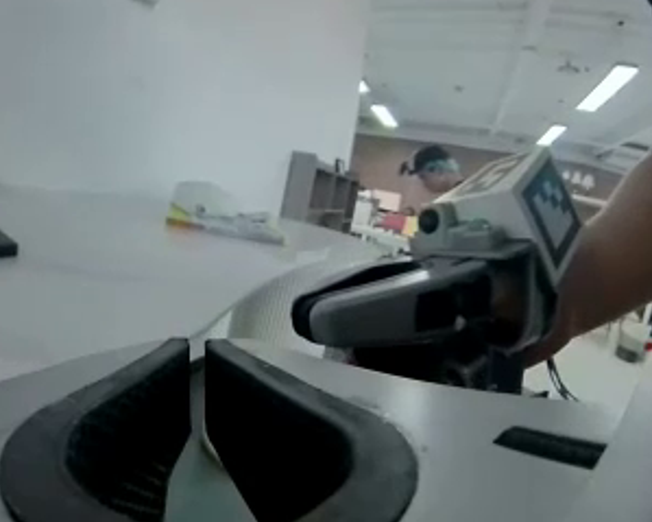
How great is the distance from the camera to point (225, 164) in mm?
1135

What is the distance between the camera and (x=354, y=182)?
89.88 inches

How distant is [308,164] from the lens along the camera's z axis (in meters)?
1.61

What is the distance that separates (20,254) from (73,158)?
47.2 centimetres

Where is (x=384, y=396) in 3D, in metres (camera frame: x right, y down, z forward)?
(0.015, 0.033, 0.085)

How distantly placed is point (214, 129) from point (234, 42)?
1.092 ft

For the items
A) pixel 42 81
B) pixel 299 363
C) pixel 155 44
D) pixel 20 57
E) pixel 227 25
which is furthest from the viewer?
pixel 227 25

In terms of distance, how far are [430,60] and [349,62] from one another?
2207 millimetres

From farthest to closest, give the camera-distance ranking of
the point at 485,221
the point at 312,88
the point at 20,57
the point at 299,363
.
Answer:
1. the point at 312,88
2. the point at 20,57
3. the point at 485,221
4. the point at 299,363

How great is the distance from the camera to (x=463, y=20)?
8.822 feet

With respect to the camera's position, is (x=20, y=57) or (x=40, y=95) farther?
(x=40, y=95)

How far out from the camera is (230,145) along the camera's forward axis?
3.680 ft

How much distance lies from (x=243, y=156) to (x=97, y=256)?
98.1 centimetres

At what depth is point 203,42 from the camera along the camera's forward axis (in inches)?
32.73

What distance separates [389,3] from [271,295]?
295.8 centimetres

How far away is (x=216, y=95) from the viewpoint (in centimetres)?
97.0

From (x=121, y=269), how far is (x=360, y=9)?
8.471 ft

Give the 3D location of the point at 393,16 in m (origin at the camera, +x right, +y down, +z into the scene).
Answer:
(0.821, -2.226, 2.758)

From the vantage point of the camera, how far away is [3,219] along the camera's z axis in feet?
1.00

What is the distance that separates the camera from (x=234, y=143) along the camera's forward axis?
1.14 meters

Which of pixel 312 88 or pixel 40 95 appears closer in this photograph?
pixel 40 95

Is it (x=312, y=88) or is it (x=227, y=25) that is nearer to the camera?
(x=227, y=25)

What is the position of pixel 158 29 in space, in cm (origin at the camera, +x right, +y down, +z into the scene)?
(-41.1, -62.3, 65.9)
